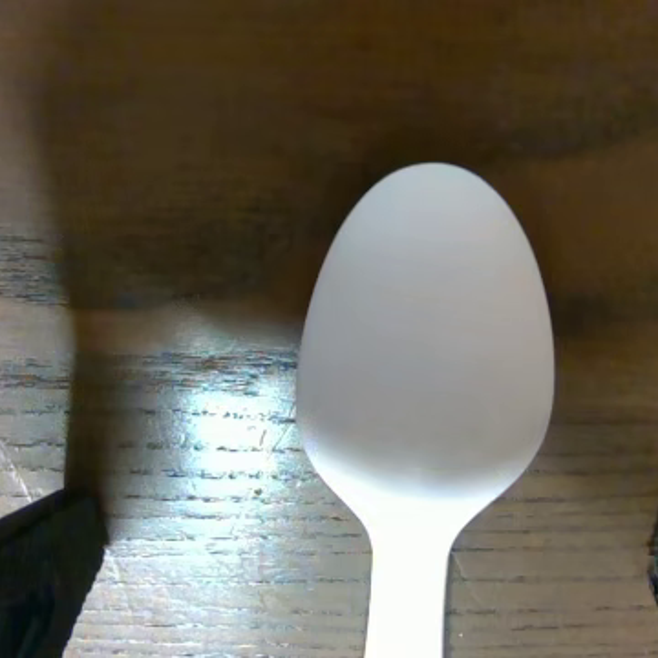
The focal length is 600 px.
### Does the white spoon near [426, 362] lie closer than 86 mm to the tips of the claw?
Yes

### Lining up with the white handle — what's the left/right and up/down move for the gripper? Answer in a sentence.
Move the gripper 7 mm to the right and 4 mm down.

